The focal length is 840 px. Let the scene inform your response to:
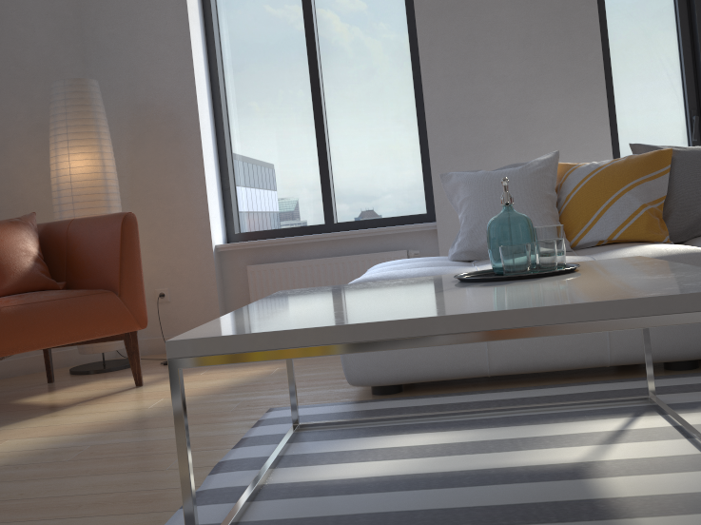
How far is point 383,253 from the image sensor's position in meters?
4.84

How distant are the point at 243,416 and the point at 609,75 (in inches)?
128

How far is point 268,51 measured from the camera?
5.28m

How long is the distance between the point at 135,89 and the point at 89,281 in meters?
1.52

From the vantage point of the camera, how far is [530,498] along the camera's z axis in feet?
5.84

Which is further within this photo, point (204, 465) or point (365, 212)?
point (365, 212)

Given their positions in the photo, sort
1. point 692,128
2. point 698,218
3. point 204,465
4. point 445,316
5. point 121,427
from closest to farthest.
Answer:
point 445,316
point 204,465
point 121,427
point 698,218
point 692,128

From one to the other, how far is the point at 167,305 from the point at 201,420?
6.81 ft

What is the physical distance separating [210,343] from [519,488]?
781mm

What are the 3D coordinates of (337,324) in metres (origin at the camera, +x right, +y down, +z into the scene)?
(-0.02, 0.11, 1.51)

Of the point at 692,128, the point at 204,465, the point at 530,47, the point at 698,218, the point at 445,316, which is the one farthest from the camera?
the point at 692,128

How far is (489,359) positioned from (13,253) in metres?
2.14

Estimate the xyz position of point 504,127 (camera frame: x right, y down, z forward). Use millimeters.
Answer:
(860, -752, 4687)

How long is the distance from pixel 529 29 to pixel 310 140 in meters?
1.49

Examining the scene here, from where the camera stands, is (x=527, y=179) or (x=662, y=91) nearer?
(x=527, y=179)

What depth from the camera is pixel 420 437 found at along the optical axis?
238 cm

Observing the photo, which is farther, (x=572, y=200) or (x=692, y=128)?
(x=692, y=128)

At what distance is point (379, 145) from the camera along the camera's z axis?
5.23 m

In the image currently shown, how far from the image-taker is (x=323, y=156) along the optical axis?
5145 millimetres

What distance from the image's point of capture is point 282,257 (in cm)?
501

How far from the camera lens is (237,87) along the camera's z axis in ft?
17.4

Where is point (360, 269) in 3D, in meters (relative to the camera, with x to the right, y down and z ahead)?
(0.06, 0.04, 4.85)

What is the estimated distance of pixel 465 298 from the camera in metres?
1.75
